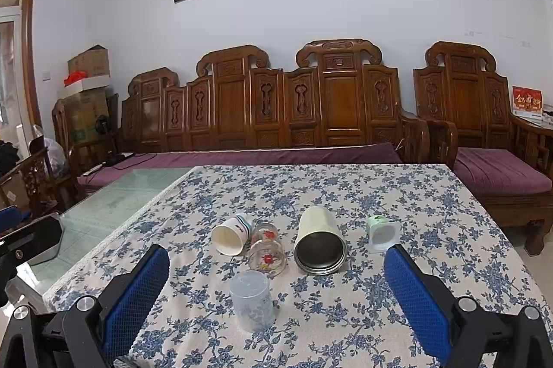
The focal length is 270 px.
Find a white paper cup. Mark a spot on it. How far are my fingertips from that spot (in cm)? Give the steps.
Where the fingertips would meet: pixel (278, 247), depth ≈ 12.9 cm
White paper cup: pixel (229, 236), depth ≈ 51.4 cm
Forward = object depth − fingertip depth = 51.4 − 12.9 = 38.5 cm
Right of the fingertips ≈ -9.5 cm
Down from the fingertips ≈ 8.8 cm
Total distance = √(forward² + right² + down²) = √(38.5² + (-9.5)² + 8.8²) = 40.6 cm
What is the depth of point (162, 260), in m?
0.11
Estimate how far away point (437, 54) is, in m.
1.28
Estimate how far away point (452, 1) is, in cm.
113.4
